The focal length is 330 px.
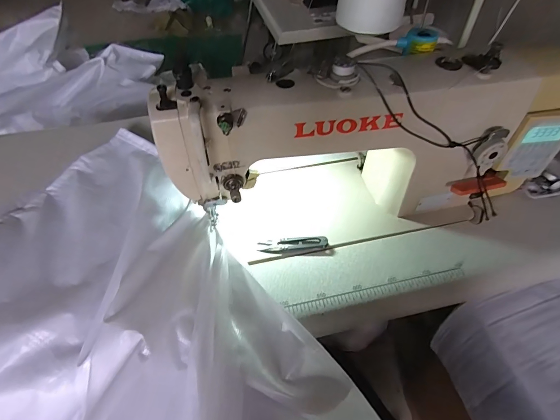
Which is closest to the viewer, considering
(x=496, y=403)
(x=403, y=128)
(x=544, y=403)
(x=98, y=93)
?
(x=403, y=128)

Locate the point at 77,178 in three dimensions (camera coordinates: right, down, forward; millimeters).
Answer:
(-346, -53, 564)

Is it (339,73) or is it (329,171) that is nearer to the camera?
(339,73)

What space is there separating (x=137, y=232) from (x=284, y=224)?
222mm

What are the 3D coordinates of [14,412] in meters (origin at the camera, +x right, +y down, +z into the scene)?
(-0.302, 0.230, 0.375)

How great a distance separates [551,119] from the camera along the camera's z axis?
421 mm

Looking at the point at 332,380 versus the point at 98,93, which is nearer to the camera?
the point at 332,380

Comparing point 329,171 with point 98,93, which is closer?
point 329,171

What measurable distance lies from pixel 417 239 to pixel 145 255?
1.282ft

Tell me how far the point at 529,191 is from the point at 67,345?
2.382 feet

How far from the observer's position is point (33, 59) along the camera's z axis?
1.14 m

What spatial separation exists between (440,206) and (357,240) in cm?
15.5

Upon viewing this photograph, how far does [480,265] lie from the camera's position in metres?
0.48

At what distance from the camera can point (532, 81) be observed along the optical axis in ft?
1.27

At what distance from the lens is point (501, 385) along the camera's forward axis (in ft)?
1.88

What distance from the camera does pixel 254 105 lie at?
1.138 feet

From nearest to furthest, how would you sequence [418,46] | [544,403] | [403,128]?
[403,128] < [418,46] < [544,403]

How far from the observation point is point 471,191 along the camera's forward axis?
0.46 meters

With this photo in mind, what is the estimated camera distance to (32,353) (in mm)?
382

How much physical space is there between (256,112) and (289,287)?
233mm

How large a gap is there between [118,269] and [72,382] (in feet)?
0.44

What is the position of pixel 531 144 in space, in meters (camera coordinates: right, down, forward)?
(0.343, -0.089, 0.450)

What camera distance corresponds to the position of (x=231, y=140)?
36.1cm
